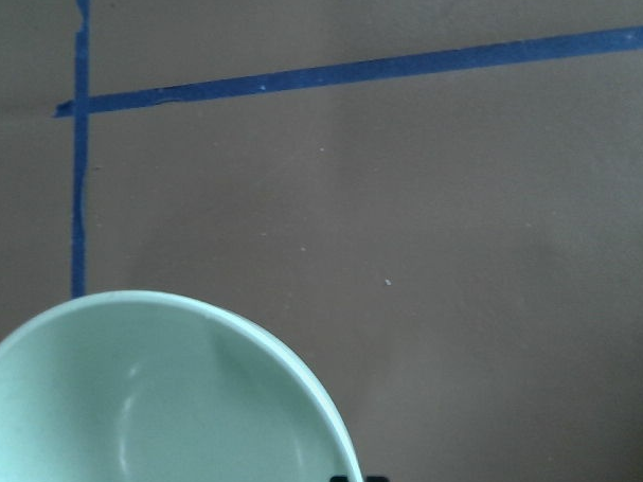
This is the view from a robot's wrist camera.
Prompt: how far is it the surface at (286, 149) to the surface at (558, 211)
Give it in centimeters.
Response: Around 13.2cm.

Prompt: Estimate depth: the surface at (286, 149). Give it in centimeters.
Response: The depth is 25.1cm.

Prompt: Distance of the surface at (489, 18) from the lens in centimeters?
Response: That's 22.9cm.

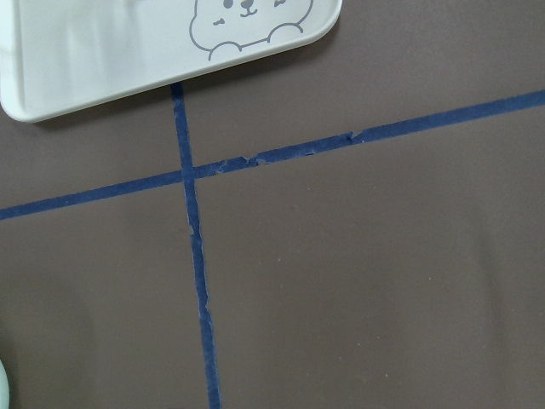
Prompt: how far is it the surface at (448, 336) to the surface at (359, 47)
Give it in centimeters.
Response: Around 21.4cm.

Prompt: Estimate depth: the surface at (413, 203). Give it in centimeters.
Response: The depth is 27.4cm.

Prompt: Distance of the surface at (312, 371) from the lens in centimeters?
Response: That's 27.8cm.

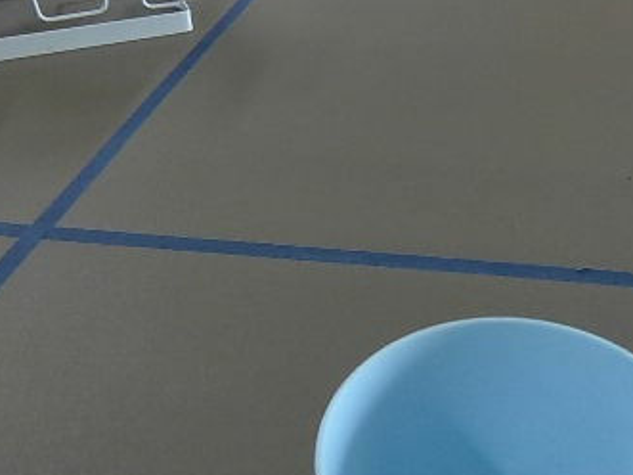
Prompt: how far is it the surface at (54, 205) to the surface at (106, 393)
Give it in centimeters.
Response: Around 13.5cm.

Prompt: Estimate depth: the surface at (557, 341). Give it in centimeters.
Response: The depth is 19.6cm.

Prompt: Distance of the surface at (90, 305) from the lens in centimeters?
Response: That's 35.9cm.

